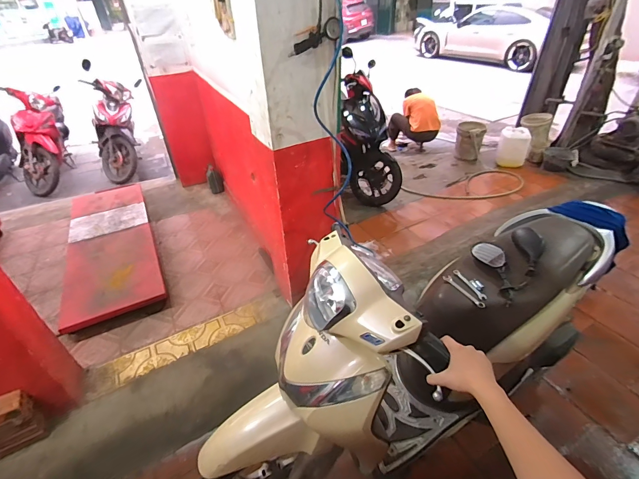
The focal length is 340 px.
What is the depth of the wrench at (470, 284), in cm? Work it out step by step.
Edges: (456, 269), (486, 300)
Physical size across the view ≈ 15.2 cm
Apparent size = sqrt((486 - 456)^2 + (300 - 269)^2) = 43 px
Depth = focal length * physical size / apparent size = 340 * 15.2 / 43 = 120.2 cm
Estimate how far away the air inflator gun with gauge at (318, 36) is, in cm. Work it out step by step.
Edges: (289, 54), (340, 35)
Physical size across the view ≈ 20.5 cm
Apparent size = sqrt((340 - 289)^2 + (54 - 35)^2) = 54 px
Depth = focal length * physical size / apparent size = 340 * 20.5 / 54 = 129.1 cm
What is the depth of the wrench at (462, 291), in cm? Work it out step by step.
Edges: (444, 276), (485, 307)
Physical size across the view ≈ 17.7 cm
Apparent size = sqrt((485 - 444)^2 + (307 - 276)^2) = 51 px
Depth = focal length * physical size / apparent size = 340 * 17.7 / 51 = 118.0 cm
